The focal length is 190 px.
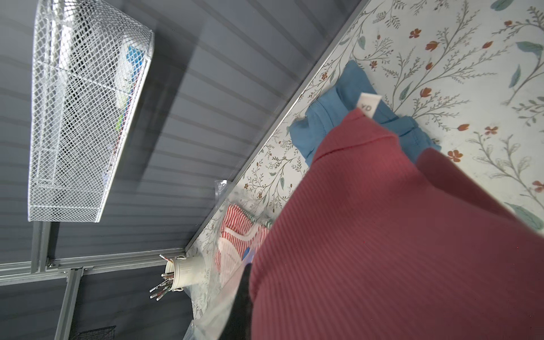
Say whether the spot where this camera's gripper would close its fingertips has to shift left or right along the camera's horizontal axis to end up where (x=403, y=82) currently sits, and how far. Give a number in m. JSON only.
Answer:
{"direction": "right", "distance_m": 0.246}

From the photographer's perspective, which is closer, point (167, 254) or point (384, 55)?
point (384, 55)

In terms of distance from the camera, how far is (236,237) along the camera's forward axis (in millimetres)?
564

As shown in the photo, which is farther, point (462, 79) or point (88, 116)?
point (88, 116)

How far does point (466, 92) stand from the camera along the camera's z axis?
0.900ft

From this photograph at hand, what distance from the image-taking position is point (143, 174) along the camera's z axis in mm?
538

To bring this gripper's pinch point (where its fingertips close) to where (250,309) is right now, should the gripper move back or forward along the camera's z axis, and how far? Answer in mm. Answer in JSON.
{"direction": "back", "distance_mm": 29}

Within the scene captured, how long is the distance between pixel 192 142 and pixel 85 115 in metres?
0.23

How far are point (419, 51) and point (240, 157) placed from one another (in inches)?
19.03

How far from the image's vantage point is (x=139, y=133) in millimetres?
457

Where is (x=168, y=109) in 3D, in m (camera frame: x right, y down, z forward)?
(-0.221, -0.125, 0.443)

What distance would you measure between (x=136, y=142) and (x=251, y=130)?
0.978 feet

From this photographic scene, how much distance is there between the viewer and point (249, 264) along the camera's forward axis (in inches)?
3.67

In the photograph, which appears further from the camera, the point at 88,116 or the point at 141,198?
the point at 141,198

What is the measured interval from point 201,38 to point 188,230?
68.6cm

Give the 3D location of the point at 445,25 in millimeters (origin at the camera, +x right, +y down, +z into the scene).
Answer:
(292, -211, 305)

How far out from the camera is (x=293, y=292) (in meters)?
0.08

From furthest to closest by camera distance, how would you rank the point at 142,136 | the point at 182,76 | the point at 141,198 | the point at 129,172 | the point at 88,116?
the point at 141,198 > the point at 129,172 > the point at 142,136 > the point at 182,76 > the point at 88,116

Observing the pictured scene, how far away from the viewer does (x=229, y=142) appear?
57.0 centimetres

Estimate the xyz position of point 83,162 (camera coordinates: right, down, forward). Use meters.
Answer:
(-0.323, -0.007, 0.340)

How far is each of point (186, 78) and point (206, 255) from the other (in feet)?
1.93

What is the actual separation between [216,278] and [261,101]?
0.56 metres

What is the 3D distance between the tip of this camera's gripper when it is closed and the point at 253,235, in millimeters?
444

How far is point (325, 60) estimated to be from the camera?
18.97 inches

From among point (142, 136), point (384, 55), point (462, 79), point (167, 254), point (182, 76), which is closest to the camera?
point (462, 79)

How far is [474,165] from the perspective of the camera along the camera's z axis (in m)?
0.26

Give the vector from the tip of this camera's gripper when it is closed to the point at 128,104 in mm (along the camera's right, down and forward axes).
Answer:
(-213, -142, 204)
